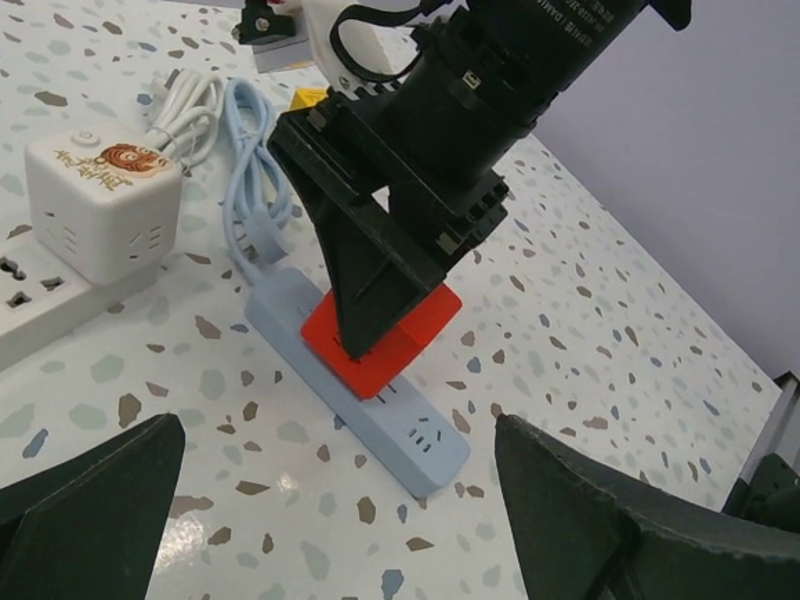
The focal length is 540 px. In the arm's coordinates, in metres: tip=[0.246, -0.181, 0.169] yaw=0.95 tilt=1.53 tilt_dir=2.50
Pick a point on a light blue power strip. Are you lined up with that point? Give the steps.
Light blue power strip: pixel (411, 438)
Going straight down, the gripper lands at: (216, 578)
Gap right in the image ≈ 0.099 m
Gap up in the image ≈ 0.085 m
Image right, in the arm's axes = (cos(yaw), sin(yaw)) = (cos(0.95), sin(0.95)) = (0.582, 0.813)
Image up, in the arm's axes = (-sin(yaw), cos(yaw)) = (-0.813, 0.582)
Move = gap right · image right + gap up · image up = 0.099 · (0.582, 0.813) + 0.085 · (-0.813, 0.582) = (-0.011, 0.130) m
Goal = tip + move = (0.246, -0.181) + (-0.011, 0.130) = (0.235, -0.051) m
Length of the move = √((-0.011)² + 0.130²) = 0.130 m
Lined up (within 0.02 m)? 0.130 ≥ 0.02, so no
